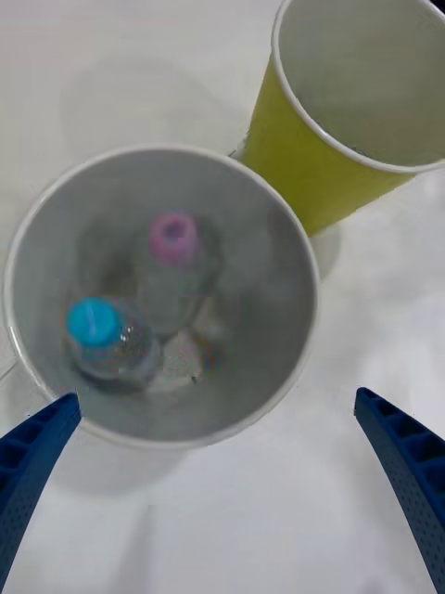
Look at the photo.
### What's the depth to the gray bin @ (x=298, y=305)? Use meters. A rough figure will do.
I'd say 0.28 m.

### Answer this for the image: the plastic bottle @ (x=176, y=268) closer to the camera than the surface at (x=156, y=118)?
Yep.

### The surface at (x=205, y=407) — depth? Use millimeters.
About 303 mm from the camera.

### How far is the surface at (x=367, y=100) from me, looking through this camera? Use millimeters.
Looks like 419 mm.

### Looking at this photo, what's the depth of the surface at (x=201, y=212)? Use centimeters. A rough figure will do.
31 cm, roughly.

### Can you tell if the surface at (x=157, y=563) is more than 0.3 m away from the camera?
Yep.

